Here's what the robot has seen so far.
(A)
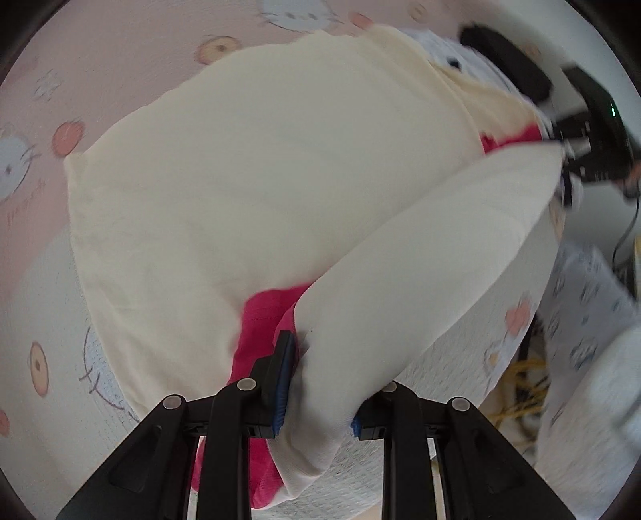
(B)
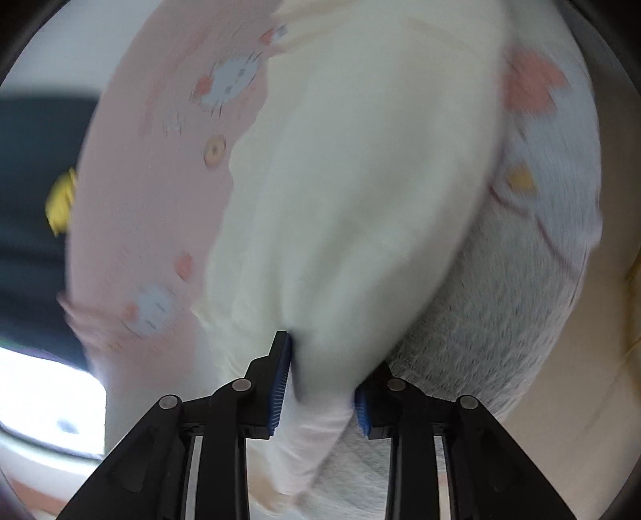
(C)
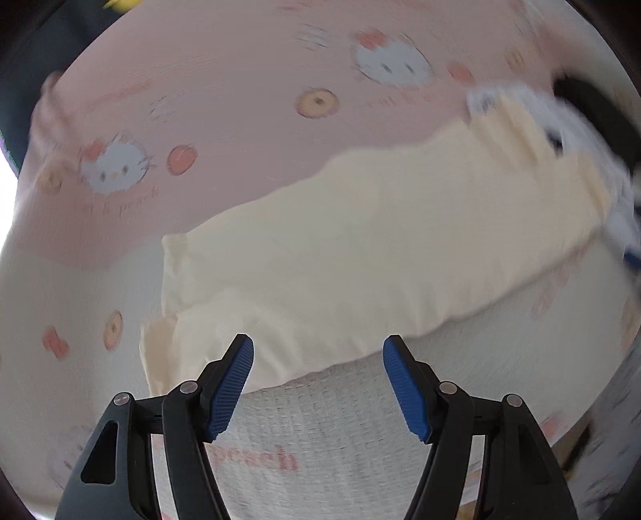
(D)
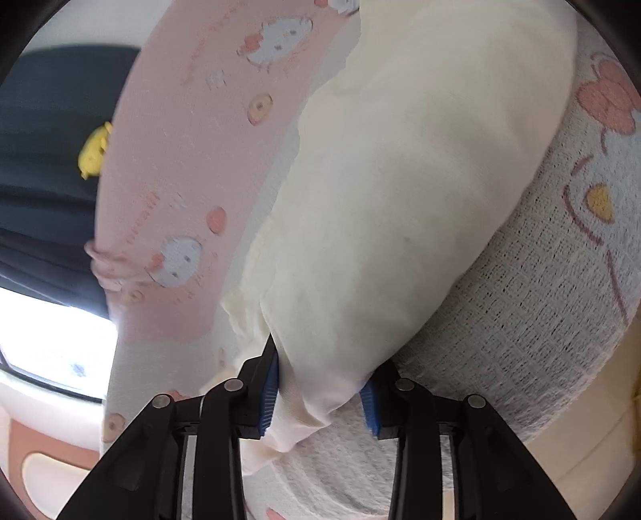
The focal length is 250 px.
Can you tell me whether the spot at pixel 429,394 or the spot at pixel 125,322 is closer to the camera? The spot at pixel 429,394.
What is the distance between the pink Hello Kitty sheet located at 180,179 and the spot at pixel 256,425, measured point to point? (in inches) Approx. 20.3 in.
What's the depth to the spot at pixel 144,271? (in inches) Approx. 19.2 in.
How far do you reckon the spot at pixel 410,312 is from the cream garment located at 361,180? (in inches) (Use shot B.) Approx. 2.4 in.
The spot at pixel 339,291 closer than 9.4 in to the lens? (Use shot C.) Yep.
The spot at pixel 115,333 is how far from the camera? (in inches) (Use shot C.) Approx. 9.7 in.
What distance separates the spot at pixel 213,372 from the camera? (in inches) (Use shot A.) Approx. 5.9 in.
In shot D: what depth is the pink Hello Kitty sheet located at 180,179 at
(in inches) Approx. 17.0 in.
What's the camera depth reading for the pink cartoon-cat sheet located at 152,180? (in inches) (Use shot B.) Approx. 16.4 in.
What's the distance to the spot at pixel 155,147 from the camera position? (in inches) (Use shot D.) Approx. 15.4 in.
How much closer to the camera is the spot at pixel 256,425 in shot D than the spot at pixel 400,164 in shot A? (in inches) 5.6 in.
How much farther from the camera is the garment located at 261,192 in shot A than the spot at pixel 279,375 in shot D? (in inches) 3.5 in.
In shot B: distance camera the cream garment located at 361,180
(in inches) Approx. 4.0 in.
